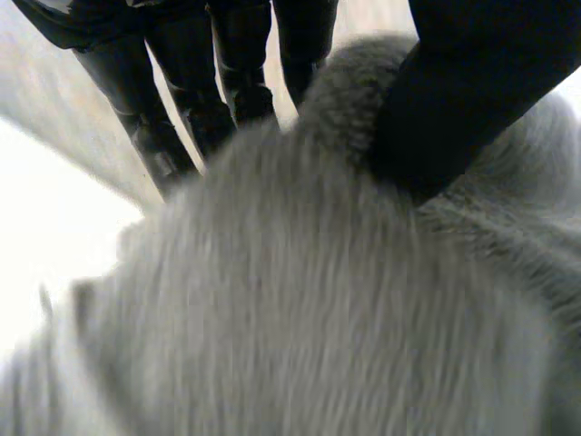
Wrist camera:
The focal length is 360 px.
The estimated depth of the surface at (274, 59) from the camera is 0.489 metres.
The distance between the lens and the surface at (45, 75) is 0.459 metres.
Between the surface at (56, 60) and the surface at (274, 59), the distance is 0.283 metres.
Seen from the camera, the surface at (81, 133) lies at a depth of 0.478 metres.
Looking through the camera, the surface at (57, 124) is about 0.473 metres away.
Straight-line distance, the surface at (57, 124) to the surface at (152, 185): 0.144 metres.
